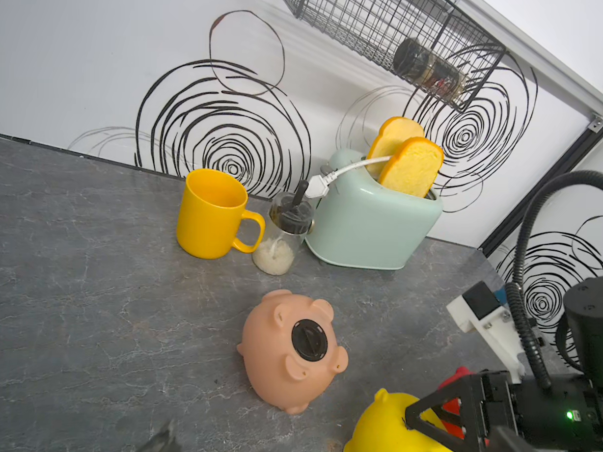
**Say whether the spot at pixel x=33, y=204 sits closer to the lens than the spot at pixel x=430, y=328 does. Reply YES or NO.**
YES

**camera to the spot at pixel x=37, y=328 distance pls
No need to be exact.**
About 0.35 meters

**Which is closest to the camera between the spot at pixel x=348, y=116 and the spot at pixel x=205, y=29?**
The spot at pixel x=205, y=29

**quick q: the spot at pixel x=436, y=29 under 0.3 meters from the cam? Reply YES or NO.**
NO

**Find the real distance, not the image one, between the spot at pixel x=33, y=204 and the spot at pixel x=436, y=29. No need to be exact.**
About 0.63 meters

